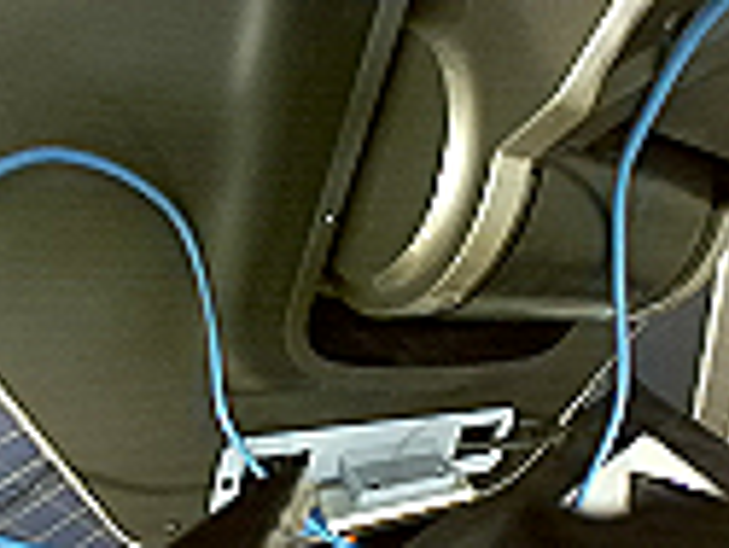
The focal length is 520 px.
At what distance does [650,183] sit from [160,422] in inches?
9.30

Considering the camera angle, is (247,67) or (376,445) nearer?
(247,67)

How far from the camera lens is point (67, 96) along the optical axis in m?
0.179

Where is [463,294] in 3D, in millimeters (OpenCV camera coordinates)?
(37, 8, 193)

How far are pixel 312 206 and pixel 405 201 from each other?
0.142 feet

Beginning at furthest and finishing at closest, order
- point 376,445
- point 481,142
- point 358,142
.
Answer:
point 376,445 > point 358,142 > point 481,142

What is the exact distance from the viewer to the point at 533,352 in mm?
334

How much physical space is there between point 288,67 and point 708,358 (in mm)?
1556

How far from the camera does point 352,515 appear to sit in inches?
11.40

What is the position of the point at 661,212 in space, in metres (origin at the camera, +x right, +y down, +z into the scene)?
(0.124, -0.025, 0.218)

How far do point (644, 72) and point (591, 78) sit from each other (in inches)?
0.52

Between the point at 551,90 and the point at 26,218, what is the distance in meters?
0.179

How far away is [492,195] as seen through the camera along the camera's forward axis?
0.169 meters

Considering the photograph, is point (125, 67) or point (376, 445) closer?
point (125, 67)

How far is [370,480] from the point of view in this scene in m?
0.304

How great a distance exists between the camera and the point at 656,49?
0.142 m

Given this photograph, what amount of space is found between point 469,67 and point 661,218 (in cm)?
11.1

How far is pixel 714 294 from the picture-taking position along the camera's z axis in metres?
1.272

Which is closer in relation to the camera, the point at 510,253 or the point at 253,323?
the point at 510,253

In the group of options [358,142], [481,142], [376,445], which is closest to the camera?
[481,142]

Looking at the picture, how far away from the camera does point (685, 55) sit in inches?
5.38

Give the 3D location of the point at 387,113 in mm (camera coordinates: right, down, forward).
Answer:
(9, -61, 200)

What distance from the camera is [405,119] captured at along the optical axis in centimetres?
19.1
